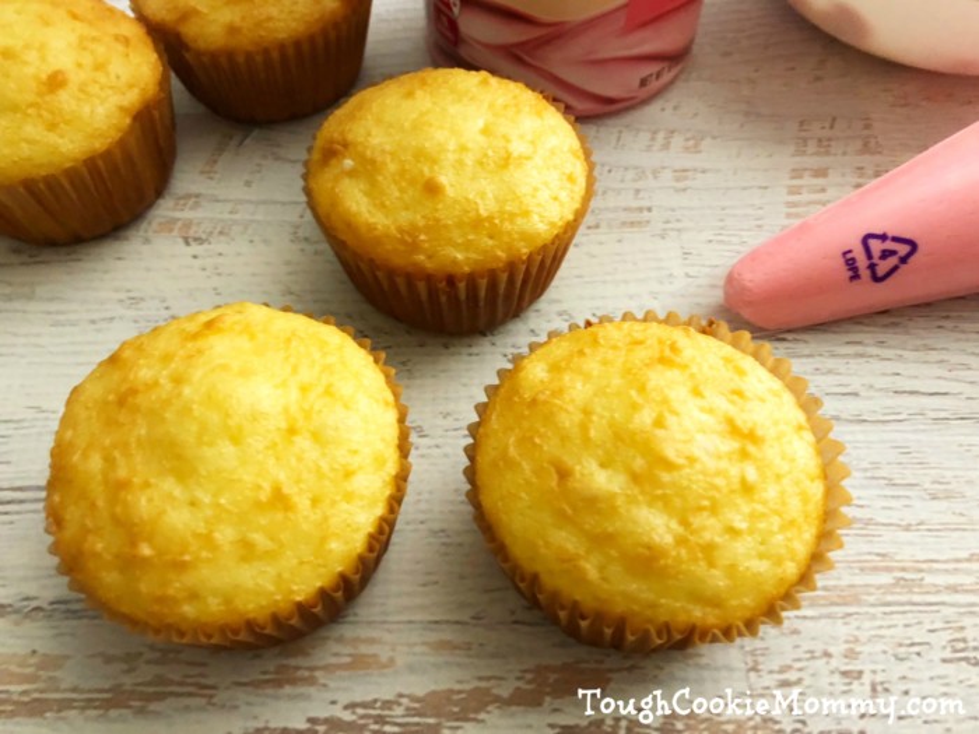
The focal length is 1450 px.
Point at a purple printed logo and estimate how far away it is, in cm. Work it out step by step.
Position in the image: (879, 256)
Opposite edges: (846, 267), (916, 243)
Size in the image = √((916 - 846)² + (267 - 243)²) = 74 px
Physical size ≈ 1.6 cm
Depth = focal length × physical size / size in the image = 1450 × 1.6 / 74 = 31.4 cm
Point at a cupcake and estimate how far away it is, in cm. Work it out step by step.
Position in the image: (658, 481)
Opposite edges: (467, 448), (845, 523)
Size in the image = √((845 - 467)² + (523 - 448)²) = 385 px
Physical size ≈ 7.0 cm
Depth = focal length × physical size / size in the image = 1450 × 7.0 / 385 = 26.4 cm
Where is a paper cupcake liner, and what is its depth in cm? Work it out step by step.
Position in the image: (669, 632)
Opposite edges: (540, 607), (828, 420)
Size in the image = √((828 - 540)² + (607 - 420)²) = 343 px
Physical size ≈ 6.3 cm
Depth = focal length × physical size / size in the image = 1450 × 6.3 / 343 = 26.6 cm
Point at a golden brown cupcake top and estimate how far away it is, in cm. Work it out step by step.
Position in the image: (223, 466)
Opposite edges: (58, 552), (385, 379)
Size in the image = √((385 - 58)² + (552 - 379)²) = 370 px
Physical size ≈ 6.8 cm
Depth = focal length × physical size / size in the image = 1450 × 6.8 / 370 = 26.6 cm
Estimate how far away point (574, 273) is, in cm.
32.9
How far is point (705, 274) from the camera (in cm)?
32.7
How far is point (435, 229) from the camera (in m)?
0.295
